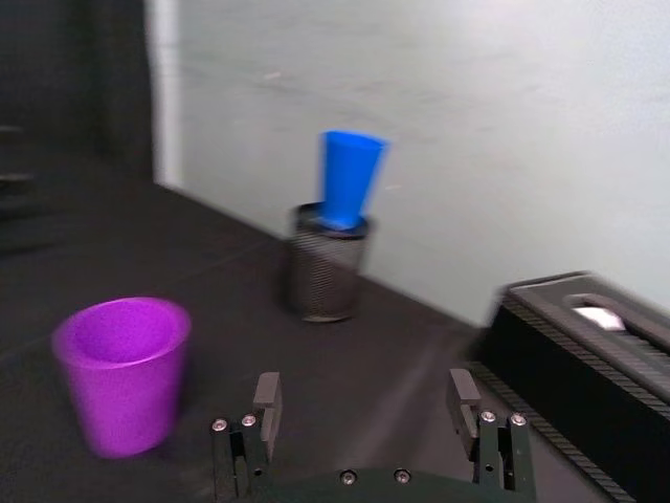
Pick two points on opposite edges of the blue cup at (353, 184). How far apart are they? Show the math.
True span ≈ 9.6 cm
Opposite edges: (352, 226), (355, 133)
Span in the image = √((355 − 352)² + (226 − 133)²) = 93 px
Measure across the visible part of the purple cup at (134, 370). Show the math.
True span ≈ 9.5 cm
Opposite edges: (109, 302), (161, 441)
Span in the image = √((161 − 109)² + (441 − 302)²) = 148 px
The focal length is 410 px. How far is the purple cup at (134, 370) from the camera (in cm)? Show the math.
Distance = focal length × true span / span in the image = 410 × 9.5 / 148 = 26.3 cm
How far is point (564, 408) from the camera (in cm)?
30.8
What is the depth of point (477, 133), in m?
0.650
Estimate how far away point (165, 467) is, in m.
0.251
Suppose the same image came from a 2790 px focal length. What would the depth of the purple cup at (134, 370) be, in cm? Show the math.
Distance = focal length × true span / span in the image = 2790 × 9.5 / 148 = 179.1 cm
